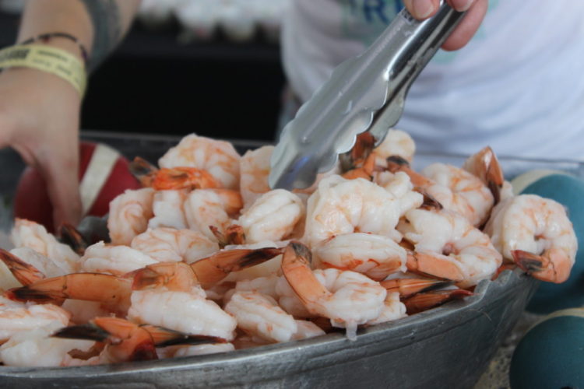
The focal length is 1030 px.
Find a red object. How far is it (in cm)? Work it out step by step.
Pixel: (96, 180)
Edges: (14, 207), (126, 168)
Size in the image = √((126 − 14)² + (207 − 168)²) = 119 px
Actual size ≈ 7.7 cm
Depth = focal length × actual size / size in the image = 1030 × 7.7 / 119 = 66.6 cm
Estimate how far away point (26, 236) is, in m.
0.526
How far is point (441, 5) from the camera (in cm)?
52.8
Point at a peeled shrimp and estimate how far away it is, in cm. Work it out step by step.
Pixel: (352, 210)
Edges: (307, 213), (420, 202)
Size in the image = √((420 − 307)² + (213 − 202)²) = 114 px
Actual size ≈ 5.4 cm
Depth = focal length × actual size / size in the image = 1030 × 5.4 / 114 = 48.8 cm
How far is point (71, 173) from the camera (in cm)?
64.9
